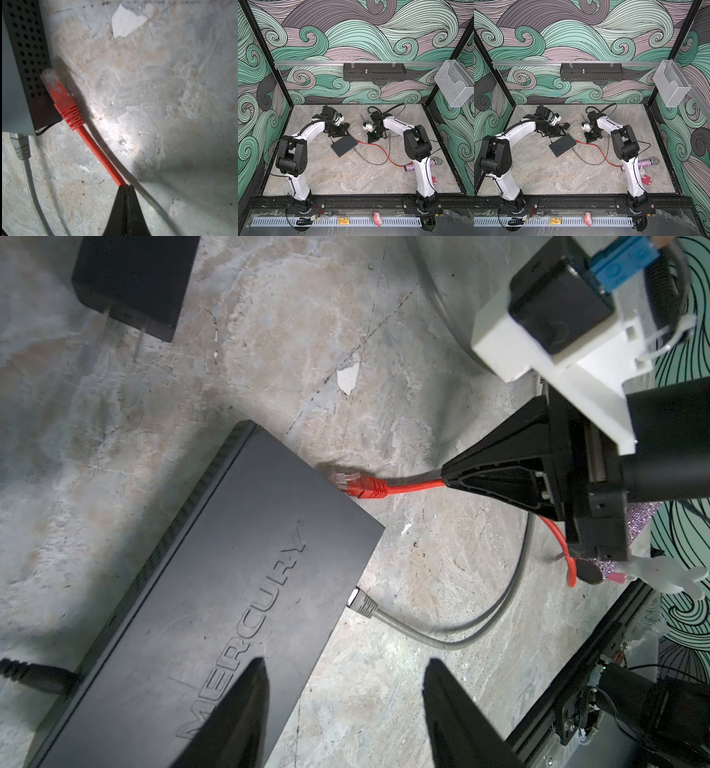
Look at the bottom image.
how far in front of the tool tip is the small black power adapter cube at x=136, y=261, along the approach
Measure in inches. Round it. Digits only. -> 3
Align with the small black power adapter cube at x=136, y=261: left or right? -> left
